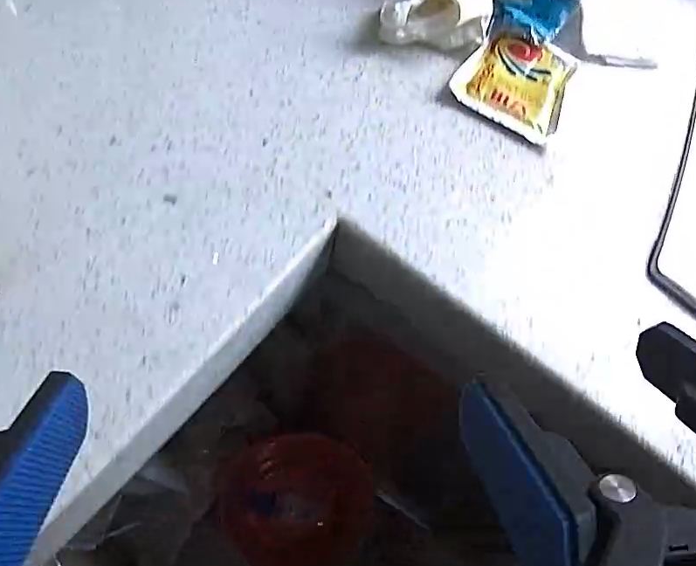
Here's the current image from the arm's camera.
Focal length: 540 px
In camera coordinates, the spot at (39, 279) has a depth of 21.8 cm.
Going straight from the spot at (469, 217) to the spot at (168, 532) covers 69.9 cm.
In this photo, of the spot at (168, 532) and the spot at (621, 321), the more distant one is the spot at (168, 532).
